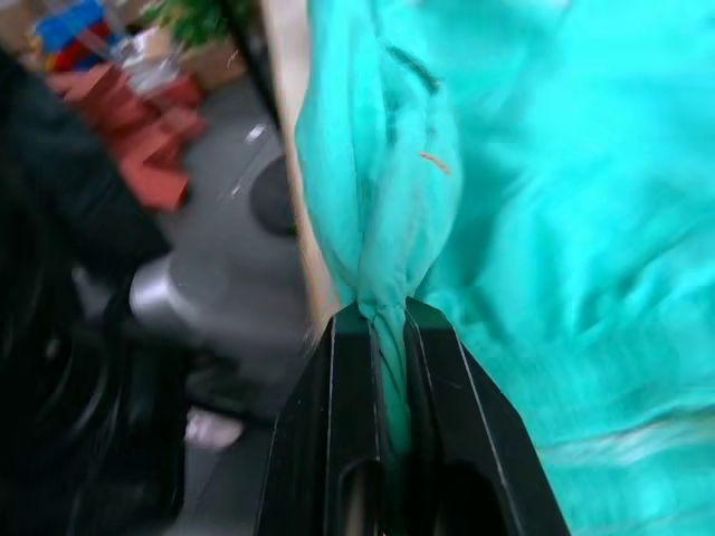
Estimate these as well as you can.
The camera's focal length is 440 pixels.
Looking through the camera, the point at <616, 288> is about 10 centimeters away.
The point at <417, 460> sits 6 centimeters from the camera.
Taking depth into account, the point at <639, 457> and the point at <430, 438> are 6 centimeters apart.
